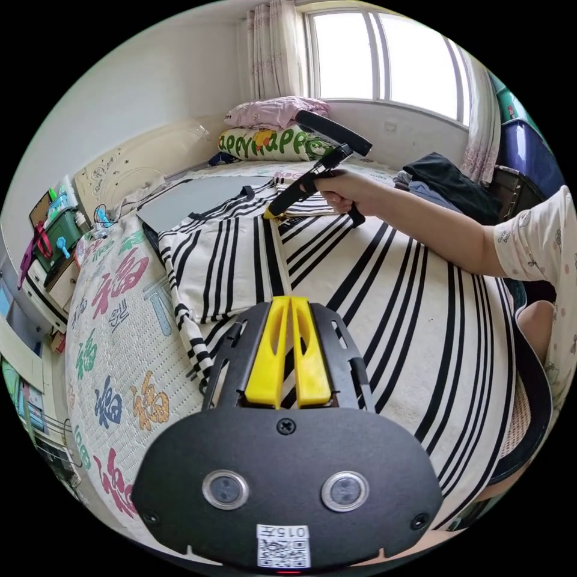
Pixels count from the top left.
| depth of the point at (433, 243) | 27.3 cm. |
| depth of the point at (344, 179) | 26.2 cm. |
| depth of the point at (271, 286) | 26.0 cm. |
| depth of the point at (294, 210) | 40.3 cm. |
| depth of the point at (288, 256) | 30.9 cm. |
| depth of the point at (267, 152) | 123.5 cm. |
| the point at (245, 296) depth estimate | 25.7 cm. |
